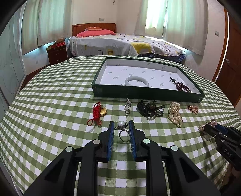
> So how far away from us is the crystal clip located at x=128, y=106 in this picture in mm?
Around 190mm.
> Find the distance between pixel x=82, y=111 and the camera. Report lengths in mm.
Approximately 180mm.
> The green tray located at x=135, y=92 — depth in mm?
Maybe 203mm.
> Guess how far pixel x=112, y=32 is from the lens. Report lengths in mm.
Its depth is about 1839mm.
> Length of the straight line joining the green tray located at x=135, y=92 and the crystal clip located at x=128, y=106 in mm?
approx 37mm
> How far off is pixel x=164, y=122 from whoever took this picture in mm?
The camera is 171mm from pixel x=164, y=122.
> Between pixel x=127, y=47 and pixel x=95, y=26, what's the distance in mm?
That's roughly 2229mm.
